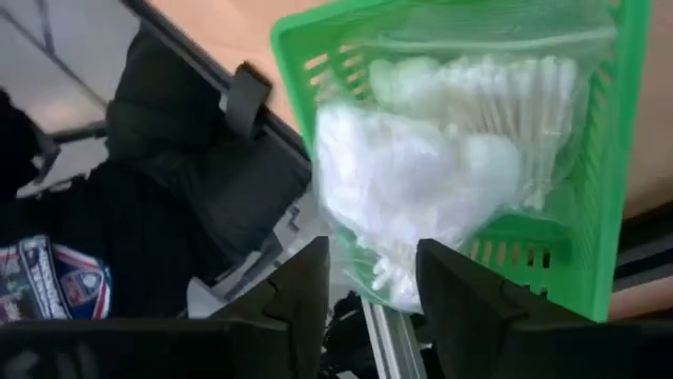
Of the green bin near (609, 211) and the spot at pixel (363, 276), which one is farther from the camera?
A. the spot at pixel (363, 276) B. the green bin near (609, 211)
A
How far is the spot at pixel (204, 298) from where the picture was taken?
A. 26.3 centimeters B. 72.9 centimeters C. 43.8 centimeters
B
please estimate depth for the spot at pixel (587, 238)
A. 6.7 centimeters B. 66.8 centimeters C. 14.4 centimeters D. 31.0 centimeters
C
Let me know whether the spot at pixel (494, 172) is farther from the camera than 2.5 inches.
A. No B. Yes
B
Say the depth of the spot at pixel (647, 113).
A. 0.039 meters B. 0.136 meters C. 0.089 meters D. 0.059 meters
B
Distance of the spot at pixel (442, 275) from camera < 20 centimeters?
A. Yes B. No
A
